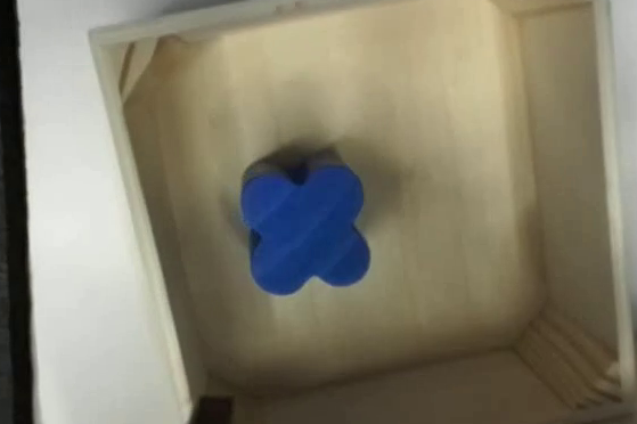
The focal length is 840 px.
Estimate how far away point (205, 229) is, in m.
0.283
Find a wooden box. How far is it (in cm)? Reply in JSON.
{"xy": [430, 68], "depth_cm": 27.1}
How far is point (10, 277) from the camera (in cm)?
28.3
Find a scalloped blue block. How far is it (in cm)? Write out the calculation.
Location: (297, 211)
Edge pixels: (251, 232), (354, 220)
Size in pixels = sqrt((354 - 251)^2 + (232 - 220)^2) = 104 px
Actual size ≈ 3.0 cm
Depth = focal length * actual size / size in pixels = 840 * 3.0 / 104 = 24.2 cm
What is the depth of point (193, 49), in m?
0.264
